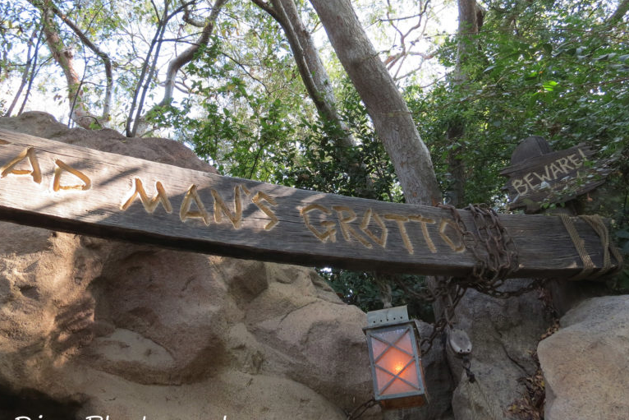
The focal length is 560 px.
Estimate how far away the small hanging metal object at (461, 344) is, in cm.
339.5
